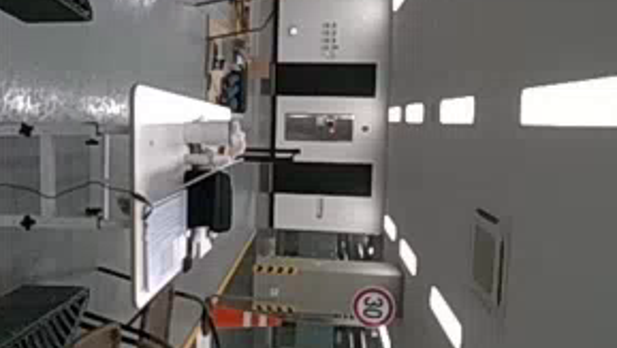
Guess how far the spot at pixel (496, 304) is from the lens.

4.12 metres

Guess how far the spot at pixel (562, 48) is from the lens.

3.13 metres

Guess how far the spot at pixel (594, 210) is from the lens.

2.78 metres

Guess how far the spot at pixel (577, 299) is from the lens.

2.96 metres

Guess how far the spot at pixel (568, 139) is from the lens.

3.04 metres

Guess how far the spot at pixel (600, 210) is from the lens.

2.72 metres

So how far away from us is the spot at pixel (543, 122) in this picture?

3.32 metres

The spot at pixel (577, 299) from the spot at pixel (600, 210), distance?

0.60 metres

